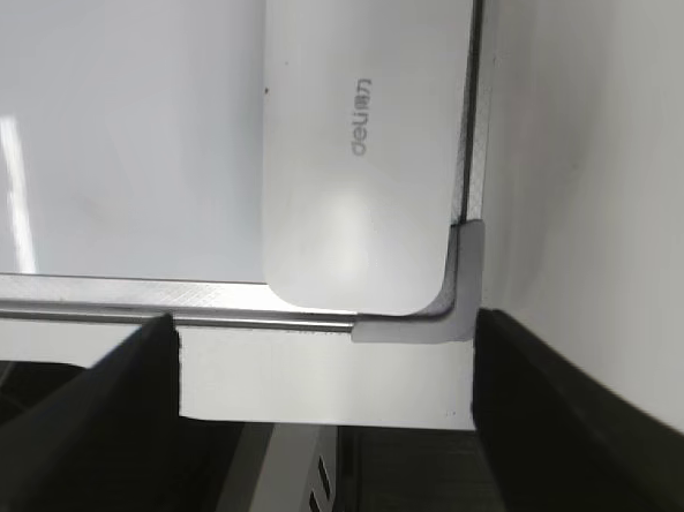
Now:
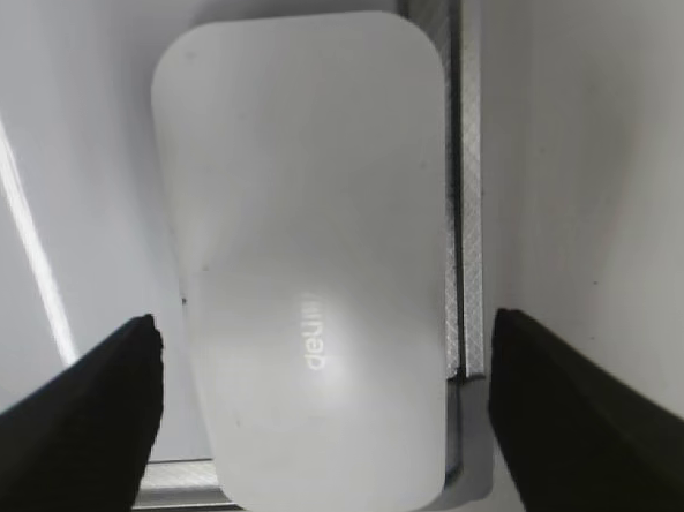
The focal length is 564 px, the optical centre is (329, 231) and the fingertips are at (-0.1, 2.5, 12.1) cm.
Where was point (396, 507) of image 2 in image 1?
[399, 311]
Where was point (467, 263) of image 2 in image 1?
[477, 122]
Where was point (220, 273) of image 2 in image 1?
[297, 67]
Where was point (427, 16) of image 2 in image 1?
out of view
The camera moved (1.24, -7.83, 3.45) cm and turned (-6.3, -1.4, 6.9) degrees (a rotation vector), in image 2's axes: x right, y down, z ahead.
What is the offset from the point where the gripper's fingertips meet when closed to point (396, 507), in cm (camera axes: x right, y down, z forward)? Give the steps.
Match in image 1: (399, 311)
Lens distortion: small
Without the rotation = (399, 311) rotated by (6.3, 1.4, -6.9) degrees = (418, 239)
Disparity in y = 239 - 507 = -268 px
Pixels from centre = 239 - 231 = 8 px
Depth = (focal length · move down - pixels from centre · move ahead) / disparity = (564 · (-7.83) - 8 · 3.45) / (-268) = (-4416.12 - 27.6) / (-268) = -4443.72 / (-268) = 16.6 cm
Right of the camera = (x - centre x) · depth / focal length = (396 - 329) · 16.6 / 564 = 2.0 cm
Down from the camera = (y - centre y) · depth / focal length = (507 - 231) · 16.6 / 564 = 8.1 cm
Offset = (right, down, depth) - fingertips = (2.0, 8.1, 16.6) - (-0.1, 2.5, 12.1) = (2.1, 5.6, 4.5) cm
If I closed now, would that point be between the fingertips? no
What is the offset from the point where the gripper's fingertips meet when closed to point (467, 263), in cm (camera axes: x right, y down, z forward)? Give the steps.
Match in image 1: (477, 122)
Lens distortion: small
Without the rotation = (477, 122) rotated by (6.3, 1.4, -6.9) degrees = (478, 36)
Disparity in y = 36 - 263 = -227 px
Pixels from centre = 36 - 231 = -195 px
Depth = (focal length · move down - pixels from centre · move ahead) / disparity = (564 · (-7.83) - (-195) · 3.45) / (-227) = (-4416.12 - (-672.75)) / (-227) = -3743.37 / (-227) = 16.5 cm
Right of the camera = (x - centre x) · depth / focal length = (467 - 329) · 16.5 / 564 = 4.0 cm
Down from the camera = (y - centre y) · depth / focal length = (263 - 231) · 16.5 / 564 = 0.9 cm
Offset = (right, down, depth) - fingertips = (4.0, 0.9, 16.5) - (-0.1, 2.5, 12.1) = (4.1, -1.6, 4.4) cm
If I closed now, would that point be between the fingertips? no
